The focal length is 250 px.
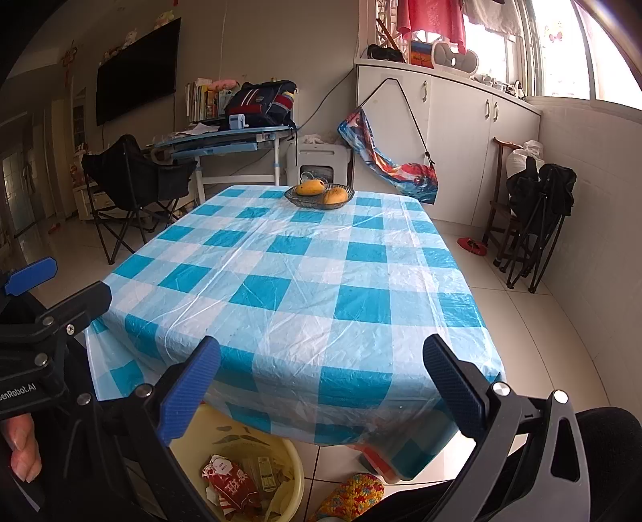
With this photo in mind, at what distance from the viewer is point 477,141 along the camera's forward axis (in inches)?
41.70

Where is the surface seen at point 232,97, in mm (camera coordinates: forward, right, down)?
(1024, -471, -918)

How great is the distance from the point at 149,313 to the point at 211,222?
0.245 m

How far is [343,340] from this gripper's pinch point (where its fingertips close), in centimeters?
7.7

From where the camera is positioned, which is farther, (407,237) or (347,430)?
(407,237)

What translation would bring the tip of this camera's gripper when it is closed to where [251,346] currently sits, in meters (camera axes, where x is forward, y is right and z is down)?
(0.063, -0.058, 0.027)

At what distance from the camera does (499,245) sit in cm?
113.2

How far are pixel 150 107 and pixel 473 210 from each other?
2550mm

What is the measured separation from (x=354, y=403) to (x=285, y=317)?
0.100 m

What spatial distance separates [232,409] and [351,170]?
4.336 feet

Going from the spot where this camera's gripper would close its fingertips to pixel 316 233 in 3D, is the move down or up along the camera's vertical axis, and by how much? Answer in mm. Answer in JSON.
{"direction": "up", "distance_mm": 93}

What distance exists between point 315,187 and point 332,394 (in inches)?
17.50

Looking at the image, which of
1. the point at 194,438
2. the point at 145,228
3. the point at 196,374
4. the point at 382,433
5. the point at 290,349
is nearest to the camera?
the point at 196,374

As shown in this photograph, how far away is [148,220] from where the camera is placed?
1.458m

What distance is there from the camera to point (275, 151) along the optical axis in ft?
4.216

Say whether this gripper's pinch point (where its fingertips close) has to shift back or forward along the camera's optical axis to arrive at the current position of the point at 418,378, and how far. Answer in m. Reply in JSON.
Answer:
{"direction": "forward", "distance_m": 0.038}

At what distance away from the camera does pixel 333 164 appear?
4.236 ft

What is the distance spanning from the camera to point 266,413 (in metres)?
0.235

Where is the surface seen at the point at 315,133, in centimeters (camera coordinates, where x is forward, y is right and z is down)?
(140.5, -3.4, -86.3)

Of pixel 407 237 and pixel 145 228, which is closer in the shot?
pixel 407 237

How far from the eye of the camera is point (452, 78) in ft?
2.923

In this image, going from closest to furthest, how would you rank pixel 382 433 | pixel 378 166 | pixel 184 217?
pixel 382 433 → pixel 184 217 → pixel 378 166

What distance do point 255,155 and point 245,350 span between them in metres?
1.600

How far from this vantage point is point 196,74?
3.927ft

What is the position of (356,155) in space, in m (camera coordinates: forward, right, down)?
(1.256, 0.197, -0.628)

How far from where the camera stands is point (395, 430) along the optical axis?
21.7 cm

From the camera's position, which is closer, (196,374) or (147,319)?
(196,374)
